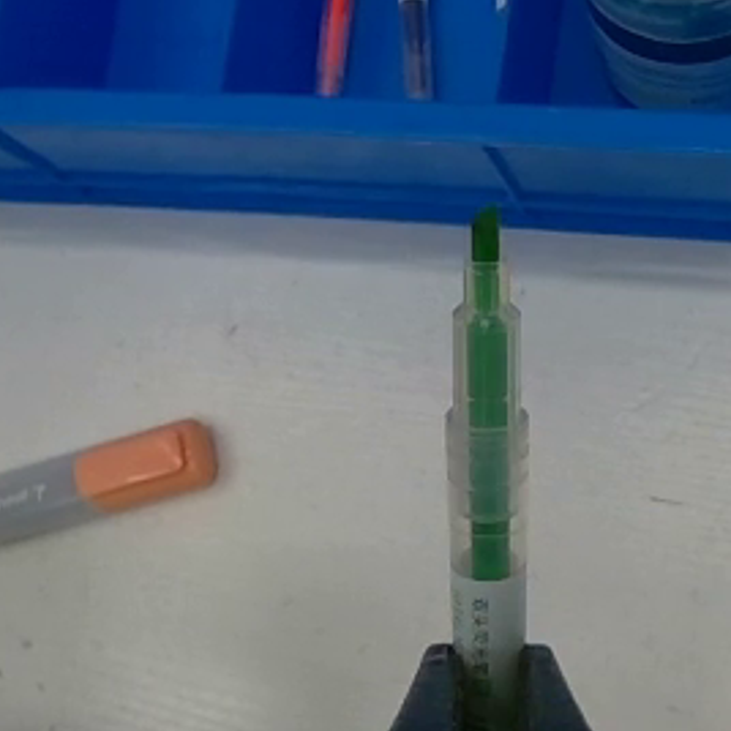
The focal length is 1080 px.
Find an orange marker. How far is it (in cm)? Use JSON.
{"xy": [162, 462], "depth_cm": 35.3}
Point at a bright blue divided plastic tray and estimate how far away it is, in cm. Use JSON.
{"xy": [64, 64], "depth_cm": 36.0}
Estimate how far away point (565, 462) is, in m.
0.34
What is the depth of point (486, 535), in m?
0.14
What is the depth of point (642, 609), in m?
0.33
